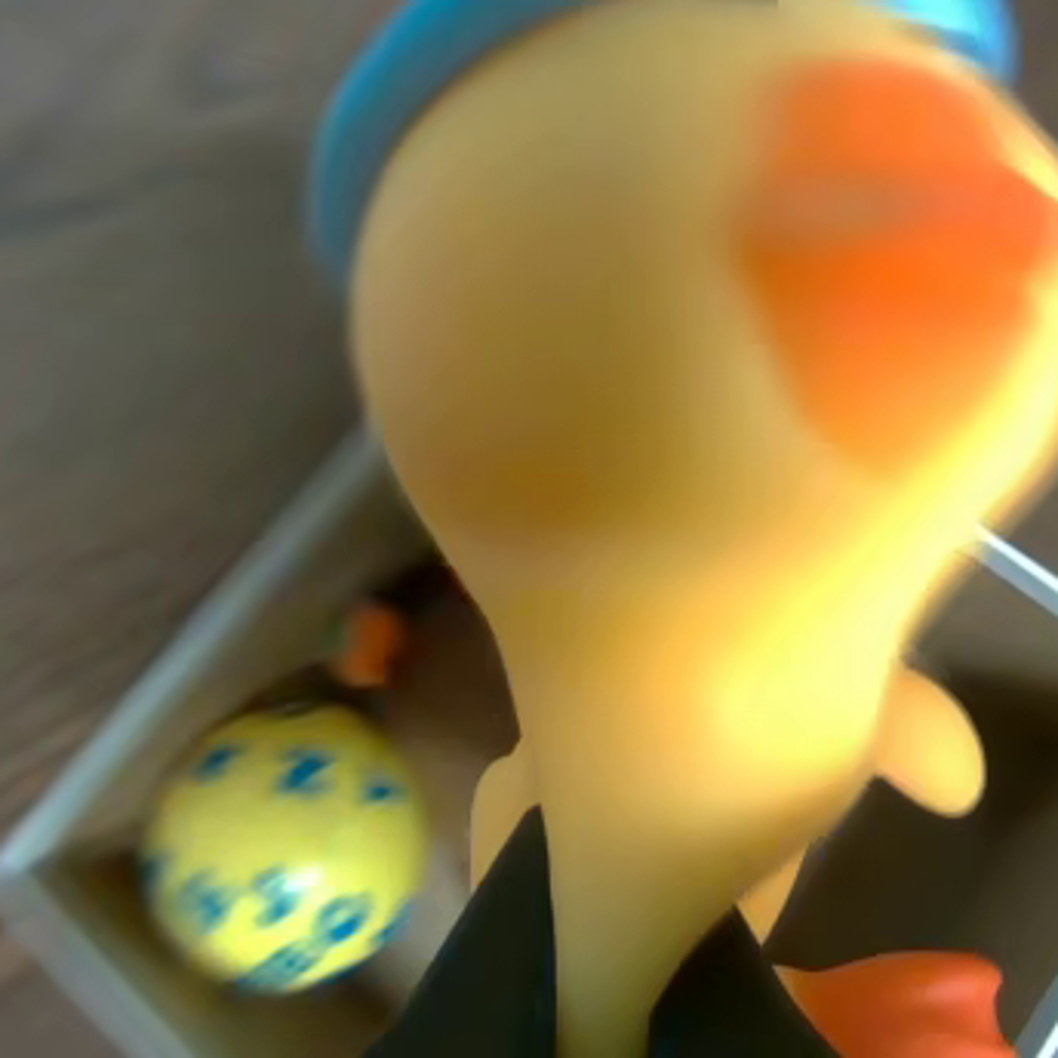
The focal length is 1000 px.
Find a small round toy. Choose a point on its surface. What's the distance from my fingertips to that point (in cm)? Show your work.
Where the fingertips would meet: at (580, 858), depth ~ 9.5 cm
Small round toy: at (284, 841), depth ~ 21.7 cm
Forward = object depth - fingertip depth = 21.7 - 9.5 = 12.2 cm
Right of the fingertips ~ -6.6 cm
Down from the fingertips ~ 3.9 cm
Straight-line distance = sqrt(forward**2 + right**2 + down**2) = sqrt(12.2**2 + (-6.6)**2 + 3.9**2) = 14.4 cm
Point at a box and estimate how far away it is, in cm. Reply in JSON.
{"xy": [954, 875], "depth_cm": 27.5}
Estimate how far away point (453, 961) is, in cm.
6.5
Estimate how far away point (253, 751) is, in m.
0.228
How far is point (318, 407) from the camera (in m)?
0.337
